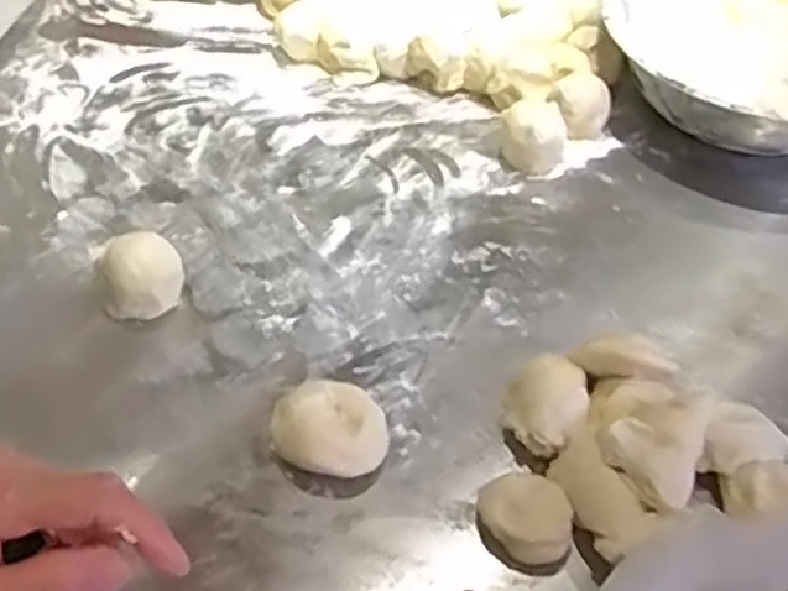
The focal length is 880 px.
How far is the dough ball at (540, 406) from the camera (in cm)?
56.0
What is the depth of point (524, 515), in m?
0.503
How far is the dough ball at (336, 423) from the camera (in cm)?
54.0
